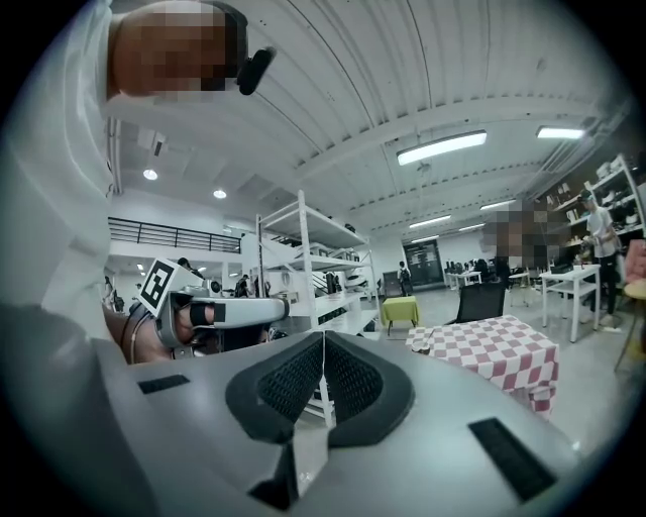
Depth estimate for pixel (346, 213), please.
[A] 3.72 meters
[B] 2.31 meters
[A] 3.72 meters
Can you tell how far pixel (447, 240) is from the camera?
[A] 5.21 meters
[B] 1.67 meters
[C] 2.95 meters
[A] 5.21 meters
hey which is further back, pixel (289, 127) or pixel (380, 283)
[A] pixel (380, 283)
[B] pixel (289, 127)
[A] pixel (380, 283)
